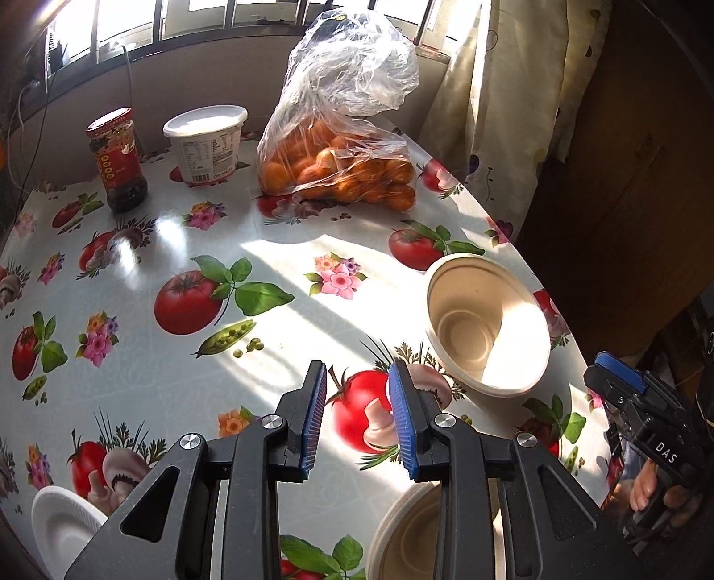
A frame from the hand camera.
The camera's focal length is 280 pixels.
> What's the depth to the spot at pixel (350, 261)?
27.5 centimeters.
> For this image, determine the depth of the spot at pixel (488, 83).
Depth: 32.8 centimeters.
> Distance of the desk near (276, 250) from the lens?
26.4 centimeters from the camera.
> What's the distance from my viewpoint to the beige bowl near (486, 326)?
That's 25.0 centimeters.
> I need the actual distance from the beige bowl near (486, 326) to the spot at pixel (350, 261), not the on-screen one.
Roughly 15.2 centimeters in a straight line.
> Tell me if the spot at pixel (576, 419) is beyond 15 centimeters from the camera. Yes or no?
Yes.
